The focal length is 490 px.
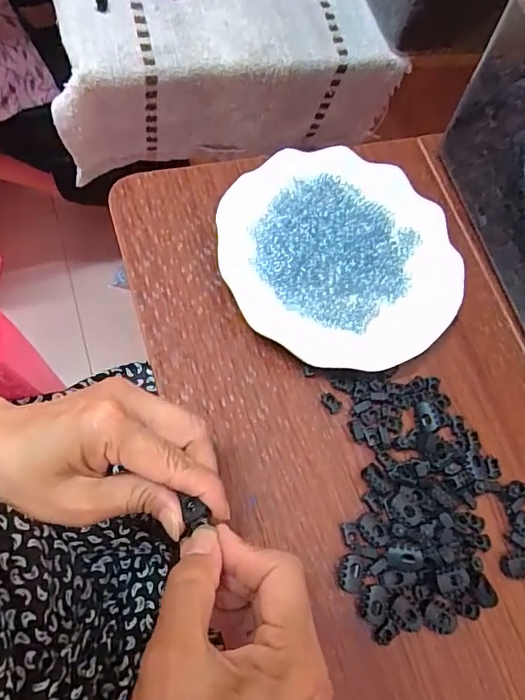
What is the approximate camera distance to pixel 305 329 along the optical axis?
0.35m

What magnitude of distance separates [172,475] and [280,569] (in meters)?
0.07

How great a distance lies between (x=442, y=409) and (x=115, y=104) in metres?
0.41

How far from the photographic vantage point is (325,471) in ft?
1.11

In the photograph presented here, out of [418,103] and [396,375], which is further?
[418,103]

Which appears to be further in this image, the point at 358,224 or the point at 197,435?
the point at 358,224

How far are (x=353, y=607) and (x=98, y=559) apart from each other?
8.90 inches

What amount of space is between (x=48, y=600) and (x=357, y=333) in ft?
0.93

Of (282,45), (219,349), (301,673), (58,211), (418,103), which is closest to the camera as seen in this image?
(301,673)

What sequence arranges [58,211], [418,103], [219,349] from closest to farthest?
[219,349] < [418,103] < [58,211]

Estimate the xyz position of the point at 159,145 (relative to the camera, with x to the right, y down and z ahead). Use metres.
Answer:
(-0.116, -0.230, 0.548)

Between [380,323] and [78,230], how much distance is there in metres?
0.86

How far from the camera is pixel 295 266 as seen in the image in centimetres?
36.0

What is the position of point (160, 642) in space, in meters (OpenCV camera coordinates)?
(-0.040, 0.114, 0.189)

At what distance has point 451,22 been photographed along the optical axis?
501 mm

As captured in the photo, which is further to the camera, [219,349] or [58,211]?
[58,211]

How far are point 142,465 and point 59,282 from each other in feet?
2.34

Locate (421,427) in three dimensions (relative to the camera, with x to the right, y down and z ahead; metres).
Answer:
(0.113, 0.055, 0.344)

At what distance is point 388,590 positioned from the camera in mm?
304

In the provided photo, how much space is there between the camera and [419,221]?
39.0 cm

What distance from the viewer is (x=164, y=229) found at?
374 mm

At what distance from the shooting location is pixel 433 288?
0.38 metres

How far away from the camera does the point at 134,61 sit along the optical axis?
0.45 meters
